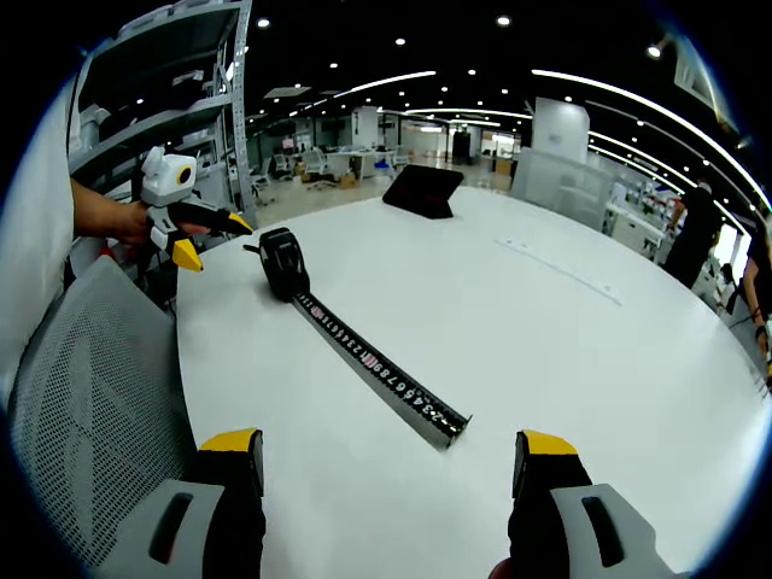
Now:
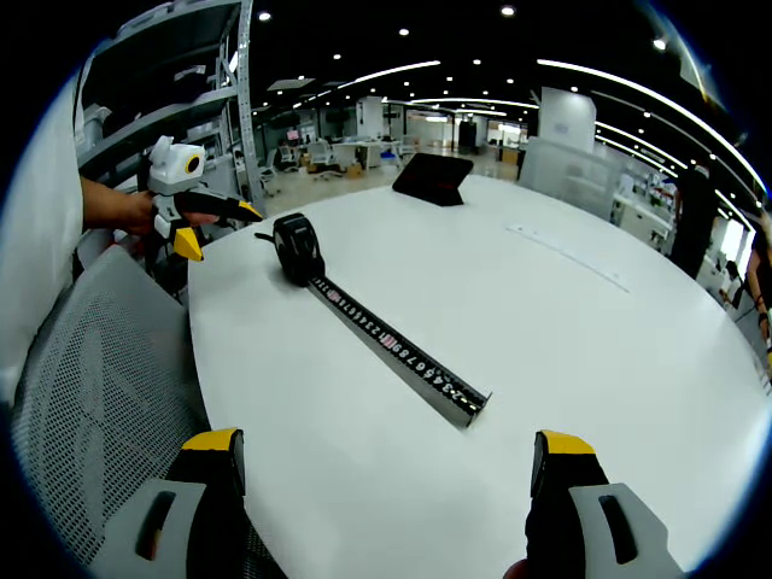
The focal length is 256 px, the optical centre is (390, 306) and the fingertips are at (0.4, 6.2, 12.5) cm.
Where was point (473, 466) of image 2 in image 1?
[452, 486]
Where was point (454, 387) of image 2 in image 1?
[434, 408]
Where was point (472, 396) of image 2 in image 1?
[452, 417]
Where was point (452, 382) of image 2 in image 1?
[433, 404]
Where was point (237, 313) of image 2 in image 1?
[223, 326]
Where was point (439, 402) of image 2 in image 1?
[419, 423]
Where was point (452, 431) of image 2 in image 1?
[432, 451]
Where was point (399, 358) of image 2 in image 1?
[380, 378]
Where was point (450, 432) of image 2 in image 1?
[430, 452]
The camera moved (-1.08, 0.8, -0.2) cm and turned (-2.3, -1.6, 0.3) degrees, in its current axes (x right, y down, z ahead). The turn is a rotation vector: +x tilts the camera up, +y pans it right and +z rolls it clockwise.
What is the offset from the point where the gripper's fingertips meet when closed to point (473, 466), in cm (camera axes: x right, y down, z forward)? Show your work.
Match in image 1: (452, 486)
Lens distortion: too large to triangulate
Depth by eye ≈ 15.0 cm
Right of the camera ≈ 5.9 cm
Down from the camera ≈ 11.5 cm
From the fingertips = (right, down, depth) − fingertips = (5.9, 11.5, 15.0) − (0.4, 6.2, 12.5) = (5.5, 5.3, 2.5) cm
Would closing now pinch that exact spot? no
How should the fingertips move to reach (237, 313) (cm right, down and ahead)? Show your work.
Match in image 1: (223, 326)
Lens distortion: too large to triangulate
Depth by eye ≈ 28.2 cm
Right of the camera ≈ -19.4 cm
Down from the camera ≈ 0.9 cm
From the fingertips = (right, down, depth) − fingertips = (-19.4, 0.9, 28.2) − (0.4, 6.2, 12.5) = (-19.8, -5.3, 15.7) cm
Would closing now pinch that exact spot? no
